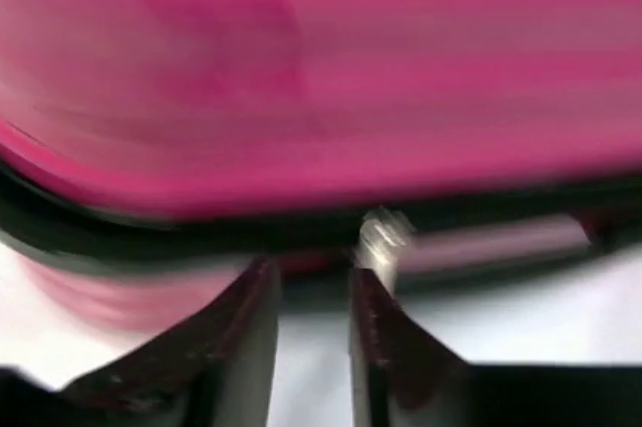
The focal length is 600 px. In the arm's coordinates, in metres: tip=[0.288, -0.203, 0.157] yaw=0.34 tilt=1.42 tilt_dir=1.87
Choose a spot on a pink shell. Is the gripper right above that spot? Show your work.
Pink shell: at (351, 40)
Spot straight below the gripper: (240, 404)
Gap right in the image ~ -0.001 m
Gap up in the image ~ 0.042 m
Image right, in the arm's axes = (cos(yaw), sin(yaw)) = (cos(0.34), sin(0.34)) = (0.943, 0.333)
Image up, in the arm's axes = (-sin(yaw), cos(yaw)) = (-0.333, 0.943)
Move = gap right * image right + gap up * image up = -0.001 * (0.943, 0.333) + 0.042 * (-0.333, 0.943) = (-0.015, 0.039) m
New position = tip + move = (0.288, -0.203) + (-0.015, 0.039) = (0.273, -0.164) m
Distance to move = sqrt((-0.015)**2 + 0.039**2) = 0.042 m
Lined up (within 0.02 m)? 0.042 >= 0.02, so no
